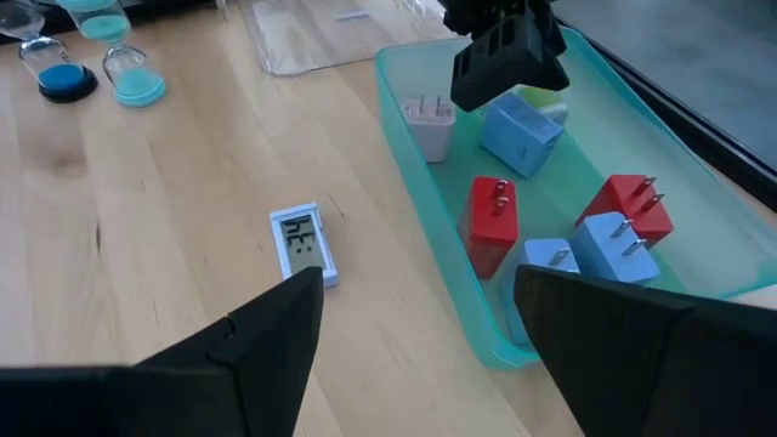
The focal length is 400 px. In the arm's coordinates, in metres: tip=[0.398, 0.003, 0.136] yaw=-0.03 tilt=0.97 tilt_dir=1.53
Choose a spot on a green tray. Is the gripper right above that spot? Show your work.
Green tray: pixel (716, 256)
Going straight down, the gripper lands at: (401, 397)
Offset right in the picture ~ 0.222 m
Offset up in the picture ~ 0.091 m
Picture right, in the arm's axes = (cos(yaw), sin(yaw)) = (cos(-0.03), sin(-0.03)) = (1.000, -0.030)
Picture up, in the arm's axes = (-sin(yaw), cos(yaw)) = (0.030, 1.000)
Move = offset right * picture right + offset up * picture up = 0.222 * (1.000, -0.030) + 0.091 * (0.030, 1.000) = (0.225, 0.084) m
Goal = tip + move = (0.398, 0.003) + (0.225, 0.084) = (0.623, 0.087) m
Distance to move = sqrt(0.225**2 + 0.084**2) = 0.240 m
Lined up (within 0.02 m)? 0.240 >= 0.02, so no
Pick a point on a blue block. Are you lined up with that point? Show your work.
Blue block: pixel (519, 134)
Going straight down, the gripper lands at: (401, 397)
Offset right in the picture ~ 0.093 m
Offset up in the picture ~ 0.186 m
Picture right, in the arm's axes = (cos(yaw), sin(yaw)) = (cos(-0.03), sin(-0.03)) = (1.000, -0.030)
Picture up, in the arm's axes = (-sin(yaw), cos(yaw)) = (0.030, 1.000)
Move = offset right * picture right + offset up * picture up = 0.093 * (1.000, -0.030) + 0.186 * (0.030, 1.000) = (0.099, 0.183) m
Goal = tip + move = (0.398, 0.003) + (0.099, 0.183) = (0.497, 0.186) m
Distance to move = sqrt(0.099**2 + 0.183**2) = 0.208 m
Lined up (within 0.02 m)? 0.208 >= 0.02, so no
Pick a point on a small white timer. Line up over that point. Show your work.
Small white timer: pixel (295, 222)
Going straight down, the gripper lands at: (401, 397)
Offset right in the picture ~ -0.075 m
Offset up in the picture ~ 0.114 m
Picture right, in the arm's axes = (cos(yaw), sin(yaw)) = (cos(-0.03), sin(-0.03)) = (1.000, -0.030)
Picture up, in the arm's axes = (-sin(yaw), cos(yaw)) = (0.030, 1.000)
Move = offset right * picture right + offset up * picture up = -0.075 * (1.000, -0.030) + 0.114 * (0.030, 1.000) = (-0.072, 0.116) m
Goal = tip + move = (0.398, 0.003) + (-0.072, 0.116) = (0.326, 0.119) m
Distance to move = sqrt((-0.072)**2 + 0.116**2) = 0.137 m
Lined up already (within 0.02 m)? 0.137 >= 0.02, so no
